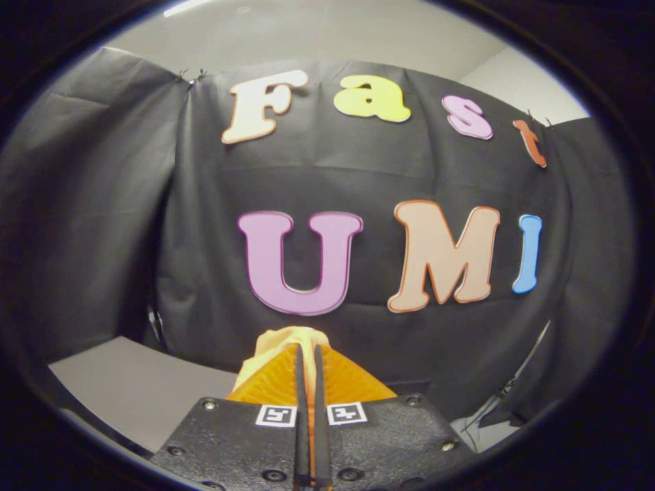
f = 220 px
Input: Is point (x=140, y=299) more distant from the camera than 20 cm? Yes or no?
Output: Yes
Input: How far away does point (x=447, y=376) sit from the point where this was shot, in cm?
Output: 52.0 cm
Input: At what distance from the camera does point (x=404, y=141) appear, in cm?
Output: 50.9 cm
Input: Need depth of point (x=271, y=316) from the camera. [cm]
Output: 57.1 cm
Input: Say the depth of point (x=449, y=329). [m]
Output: 0.518 m
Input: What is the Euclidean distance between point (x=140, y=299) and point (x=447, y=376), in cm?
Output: 99.1 cm
